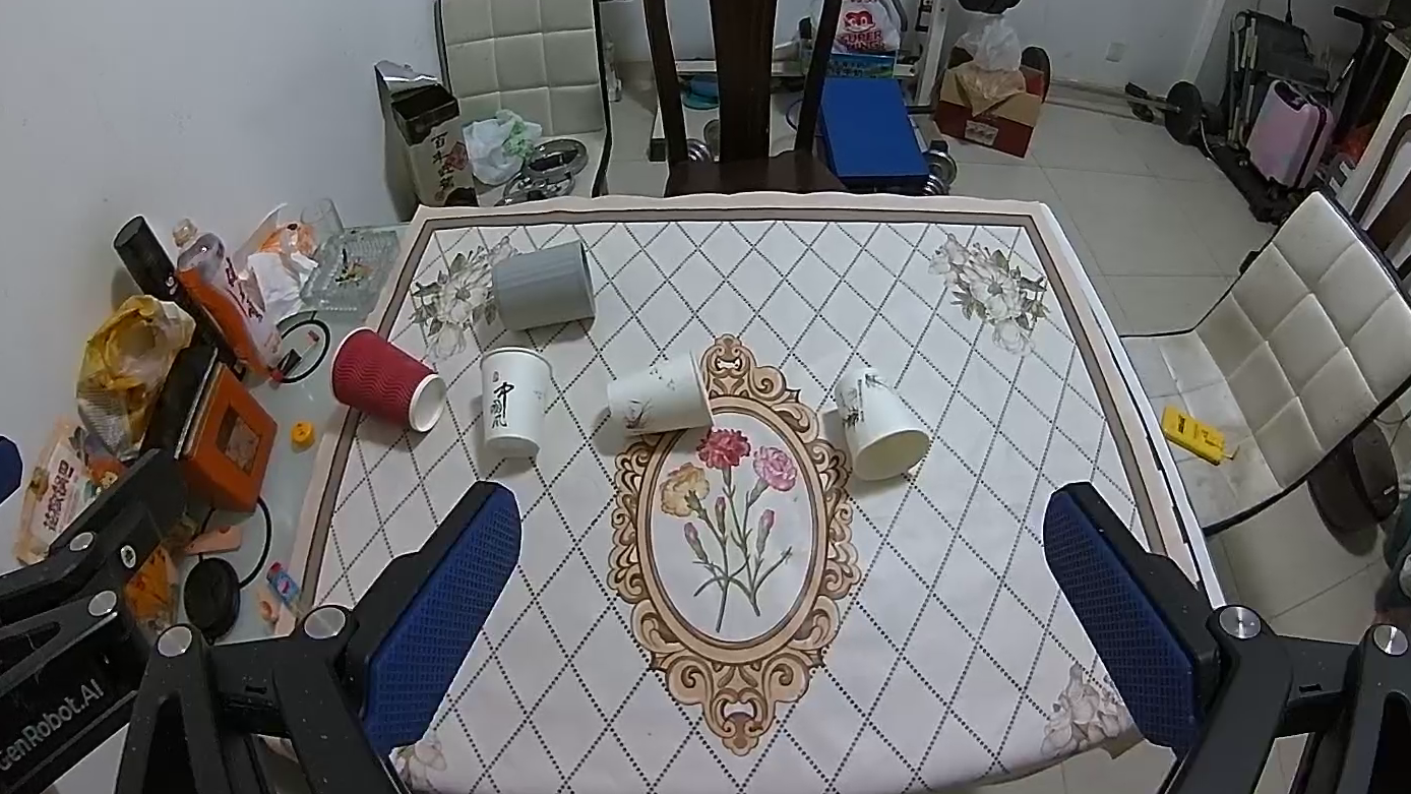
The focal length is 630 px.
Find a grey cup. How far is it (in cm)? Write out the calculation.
Location: (546, 285)
Edges: (534, 250), (549, 326)
Apparent size = √((549 - 534)² + (326 - 250)²) = 77 px
Physical size ≈ 8.2 cm
Distance from the camera = focal length · physical size / apparent size = 630 · 8.2 / 77 = 67.1 cm
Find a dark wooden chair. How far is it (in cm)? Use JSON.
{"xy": [745, 64], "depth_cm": 129.7}
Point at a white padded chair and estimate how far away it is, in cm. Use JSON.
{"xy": [1305, 349], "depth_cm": 83.8}
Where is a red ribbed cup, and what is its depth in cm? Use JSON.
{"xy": [383, 378], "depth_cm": 52.6}
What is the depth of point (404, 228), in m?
0.772
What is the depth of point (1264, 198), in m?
2.155
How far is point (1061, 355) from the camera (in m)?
0.681
